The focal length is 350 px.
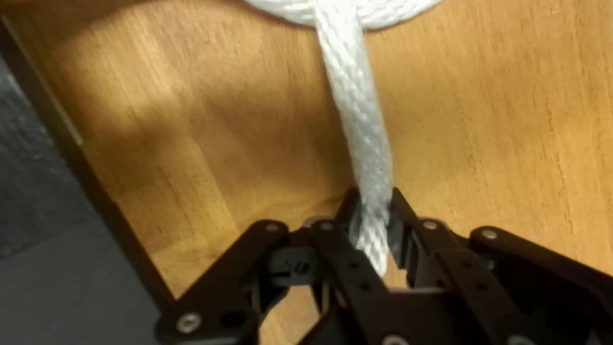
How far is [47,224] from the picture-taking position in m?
0.092

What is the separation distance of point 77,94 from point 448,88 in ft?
0.527

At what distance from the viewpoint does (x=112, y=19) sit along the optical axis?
0.438 ft

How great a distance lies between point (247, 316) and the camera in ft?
0.282

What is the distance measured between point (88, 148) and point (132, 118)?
2.1cm

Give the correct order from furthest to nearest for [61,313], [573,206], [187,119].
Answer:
[573,206], [187,119], [61,313]

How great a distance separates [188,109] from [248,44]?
0.121ft

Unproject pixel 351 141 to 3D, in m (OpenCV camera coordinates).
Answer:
(0.019, -0.014, 0.151)

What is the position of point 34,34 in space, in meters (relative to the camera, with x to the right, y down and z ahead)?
(-0.100, -0.051, 0.129)

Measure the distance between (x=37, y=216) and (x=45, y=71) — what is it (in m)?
0.071

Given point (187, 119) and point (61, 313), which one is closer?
point (61, 313)

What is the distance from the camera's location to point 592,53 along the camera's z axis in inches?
7.14

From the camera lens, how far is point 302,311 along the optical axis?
116 millimetres

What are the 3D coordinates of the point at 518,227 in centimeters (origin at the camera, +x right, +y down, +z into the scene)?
(11.7, 3.0, 19.5)

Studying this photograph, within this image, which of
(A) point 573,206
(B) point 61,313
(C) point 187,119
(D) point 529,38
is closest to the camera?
(B) point 61,313

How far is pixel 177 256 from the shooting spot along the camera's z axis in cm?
15.8

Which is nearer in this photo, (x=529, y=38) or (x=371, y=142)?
(x=371, y=142)

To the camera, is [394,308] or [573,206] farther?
[573,206]

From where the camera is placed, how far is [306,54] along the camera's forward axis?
15.2 centimetres

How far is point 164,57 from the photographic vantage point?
0.140m

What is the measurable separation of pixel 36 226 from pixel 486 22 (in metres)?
0.192

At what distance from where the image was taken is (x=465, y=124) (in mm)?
175

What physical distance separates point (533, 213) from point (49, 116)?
0.222m
